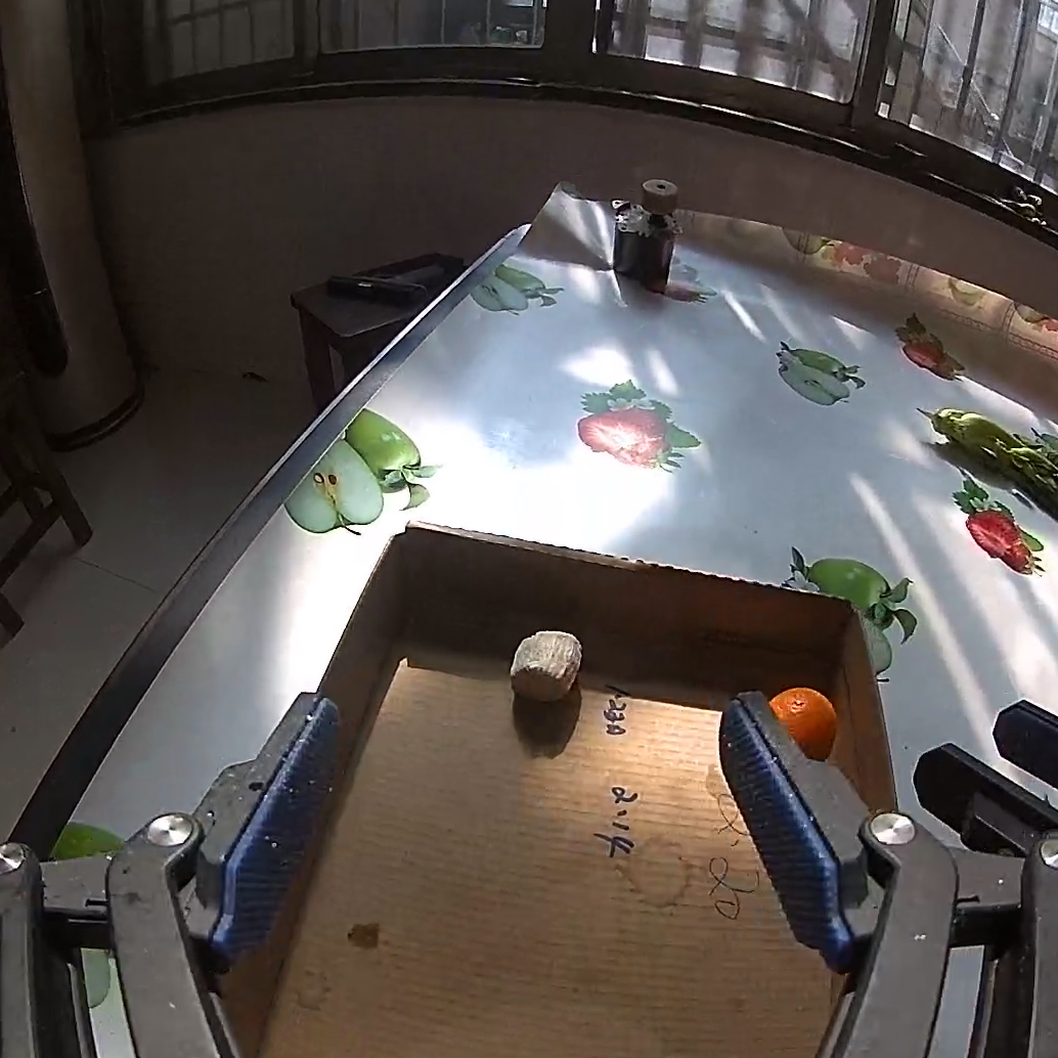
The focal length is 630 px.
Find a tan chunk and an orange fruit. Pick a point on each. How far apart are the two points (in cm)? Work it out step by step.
Tan chunk: pixel (547, 657), depth: about 23.5 cm
Orange fruit: pixel (803, 712), depth: about 21.3 cm
Difference in the image plane: about 9.8 cm
Depth difference = 23.5 - 21.3 = 2.2 cm
Distance = sqrt(difference in the image plane^2 + depth difference^2) = sqrt(9.8^2 + 2.2^2) = 10.0 cm
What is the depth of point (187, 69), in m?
1.203
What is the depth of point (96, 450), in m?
1.483
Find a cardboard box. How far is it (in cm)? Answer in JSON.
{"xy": [536, 953], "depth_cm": 17.6}
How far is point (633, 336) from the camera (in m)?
0.476
